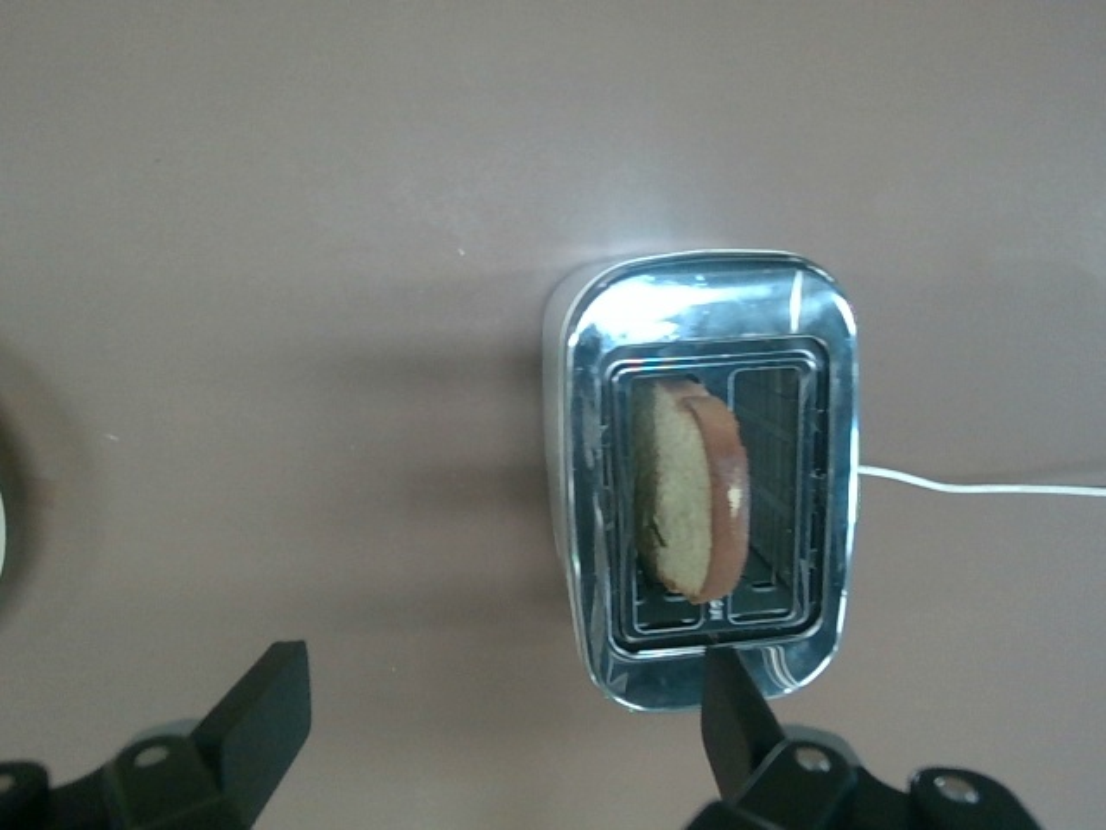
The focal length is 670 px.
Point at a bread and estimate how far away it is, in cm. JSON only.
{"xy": [688, 453], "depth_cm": 31.1}
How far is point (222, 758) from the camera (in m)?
0.113
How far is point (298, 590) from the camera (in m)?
0.529
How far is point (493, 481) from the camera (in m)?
0.524
